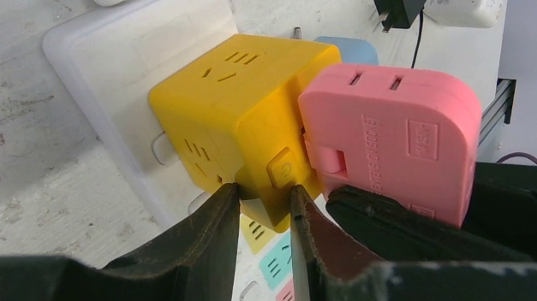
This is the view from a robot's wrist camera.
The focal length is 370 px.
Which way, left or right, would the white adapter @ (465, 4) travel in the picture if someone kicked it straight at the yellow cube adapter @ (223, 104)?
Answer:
left
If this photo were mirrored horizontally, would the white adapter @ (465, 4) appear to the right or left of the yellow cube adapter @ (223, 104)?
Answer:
left
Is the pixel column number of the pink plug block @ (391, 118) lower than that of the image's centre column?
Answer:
no
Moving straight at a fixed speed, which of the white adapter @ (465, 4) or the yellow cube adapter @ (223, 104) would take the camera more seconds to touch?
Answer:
the white adapter
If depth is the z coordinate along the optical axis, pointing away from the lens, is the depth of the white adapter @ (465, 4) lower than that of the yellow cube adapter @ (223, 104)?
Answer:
no
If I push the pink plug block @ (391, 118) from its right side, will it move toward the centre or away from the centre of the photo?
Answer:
toward the centre
